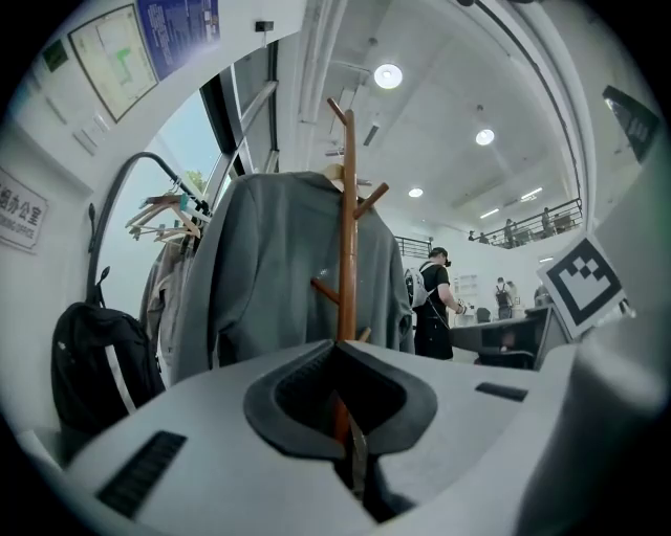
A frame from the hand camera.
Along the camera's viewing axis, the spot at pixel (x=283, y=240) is 0.25 meters out.
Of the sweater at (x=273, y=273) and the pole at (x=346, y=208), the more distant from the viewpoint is the pole.
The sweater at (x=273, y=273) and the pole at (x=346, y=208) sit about 0.20 meters from each other.
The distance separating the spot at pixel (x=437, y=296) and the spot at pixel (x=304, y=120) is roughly 3.93 meters.
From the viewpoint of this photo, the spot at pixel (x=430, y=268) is 1.57 meters away.
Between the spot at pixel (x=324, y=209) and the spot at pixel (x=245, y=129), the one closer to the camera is the spot at pixel (x=324, y=209).
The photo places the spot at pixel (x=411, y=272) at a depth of 1.67 meters.
